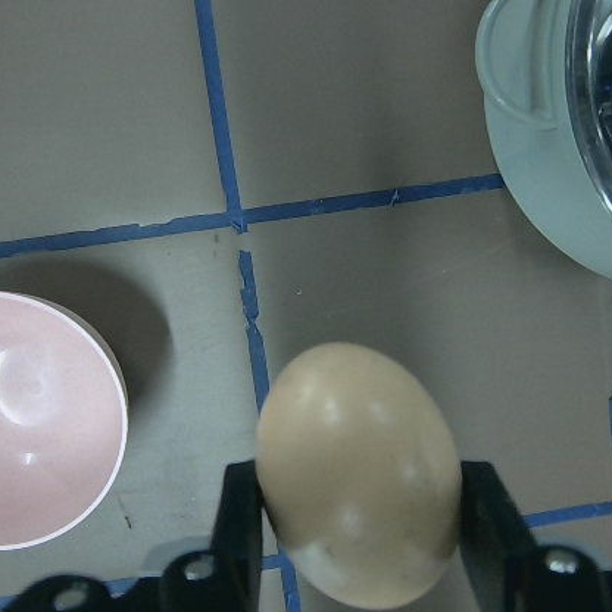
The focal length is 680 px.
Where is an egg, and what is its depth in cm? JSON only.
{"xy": [358, 475], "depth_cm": 13.6}
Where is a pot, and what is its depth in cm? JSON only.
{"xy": [577, 24], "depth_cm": 30.5}
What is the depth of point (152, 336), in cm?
44.7
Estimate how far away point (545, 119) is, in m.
0.322
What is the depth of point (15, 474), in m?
0.433
